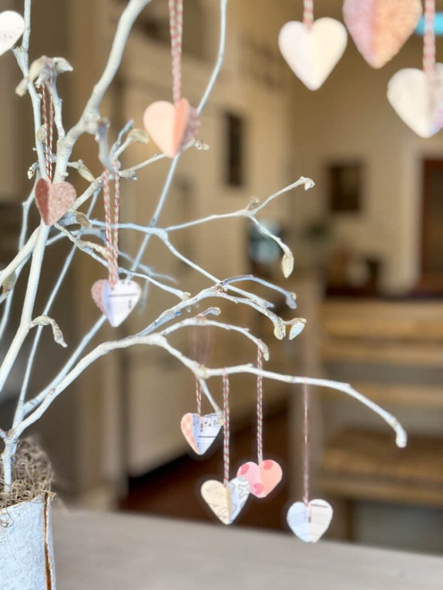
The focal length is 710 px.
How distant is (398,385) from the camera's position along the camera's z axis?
7.49ft

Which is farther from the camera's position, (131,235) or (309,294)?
(131,235)

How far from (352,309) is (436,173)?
454 cm

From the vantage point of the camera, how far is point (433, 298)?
7.11 ft

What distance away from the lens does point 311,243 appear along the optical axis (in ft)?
20.8

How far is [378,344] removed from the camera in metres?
2.14

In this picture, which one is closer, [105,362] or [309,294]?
[309,294]

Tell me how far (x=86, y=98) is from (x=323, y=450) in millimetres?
1494

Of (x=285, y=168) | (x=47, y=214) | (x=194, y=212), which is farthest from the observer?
(x=285, y=168)

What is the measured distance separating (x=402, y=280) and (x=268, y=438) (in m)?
2.44

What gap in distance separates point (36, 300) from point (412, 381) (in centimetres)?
129

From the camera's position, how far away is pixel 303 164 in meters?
6.29

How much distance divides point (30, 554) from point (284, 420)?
4.39 metres

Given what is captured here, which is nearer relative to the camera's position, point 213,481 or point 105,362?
point 213,481

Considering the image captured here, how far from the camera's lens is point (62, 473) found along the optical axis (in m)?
2.62

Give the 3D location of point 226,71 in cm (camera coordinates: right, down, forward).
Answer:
(3, -133, 420)

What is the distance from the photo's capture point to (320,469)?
2059 mm

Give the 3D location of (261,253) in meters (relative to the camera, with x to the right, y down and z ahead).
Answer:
(0.28, -0.29, 4.93)

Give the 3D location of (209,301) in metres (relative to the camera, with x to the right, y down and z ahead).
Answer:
(-0.06, 0.04, 3.85)

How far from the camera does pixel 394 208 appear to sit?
6109mm

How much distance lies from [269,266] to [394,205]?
1.70 meters

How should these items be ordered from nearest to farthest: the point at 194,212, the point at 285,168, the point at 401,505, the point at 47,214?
the point at 47,214 < the point at 401,505 < the point at 194,212 < the point at 285,168

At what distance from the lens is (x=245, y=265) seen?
461 centimetres
